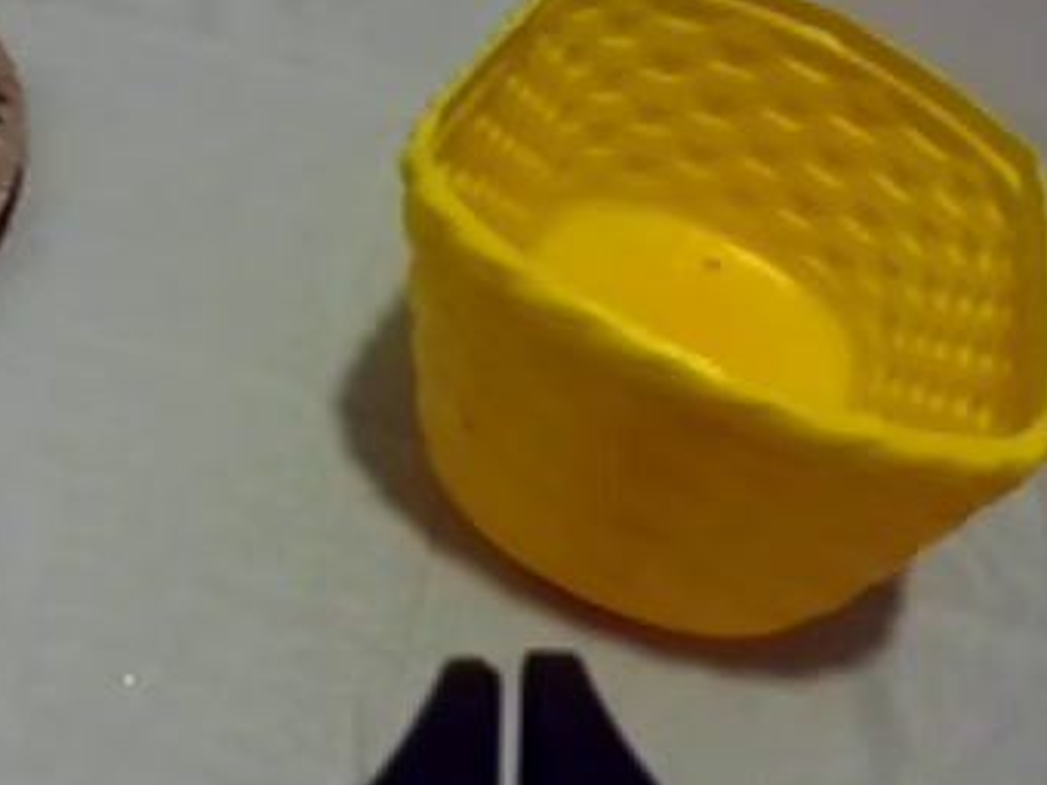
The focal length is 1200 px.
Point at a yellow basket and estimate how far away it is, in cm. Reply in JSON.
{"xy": [734, 281], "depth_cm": 44.7}
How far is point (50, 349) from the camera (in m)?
0.331
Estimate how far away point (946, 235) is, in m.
0.410
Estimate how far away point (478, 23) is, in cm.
53.1
